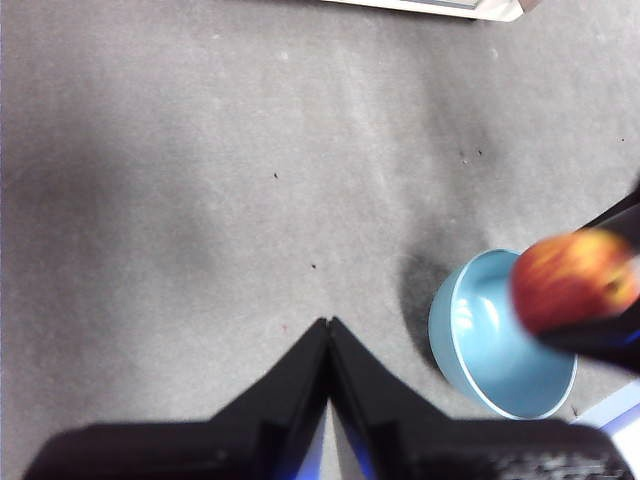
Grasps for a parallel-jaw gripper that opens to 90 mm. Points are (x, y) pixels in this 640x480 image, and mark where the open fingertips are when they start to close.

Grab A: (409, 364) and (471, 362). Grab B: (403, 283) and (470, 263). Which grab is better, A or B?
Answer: A

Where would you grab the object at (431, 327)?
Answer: [[402, 351], [461, 329]]

